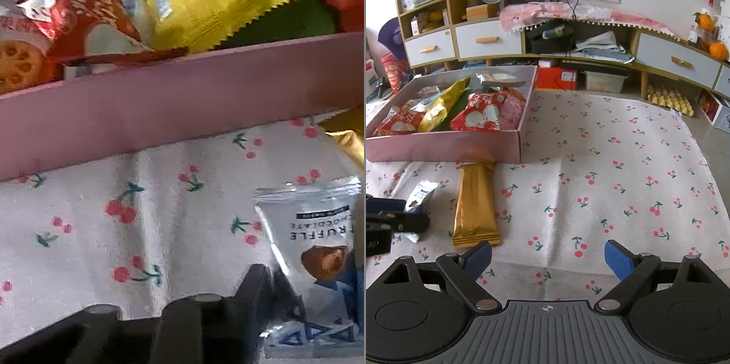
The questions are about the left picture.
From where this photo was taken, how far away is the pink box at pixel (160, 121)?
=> Roughly 187mm.
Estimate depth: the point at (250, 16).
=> It's 175mm away.
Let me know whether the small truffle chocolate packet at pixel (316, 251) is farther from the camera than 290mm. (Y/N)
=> N
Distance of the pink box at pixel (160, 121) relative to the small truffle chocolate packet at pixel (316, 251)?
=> Around 81mm.
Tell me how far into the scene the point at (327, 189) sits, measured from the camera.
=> Somewhere near 142mm.
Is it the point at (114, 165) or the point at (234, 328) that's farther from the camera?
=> Farther: the point at (114, 165)
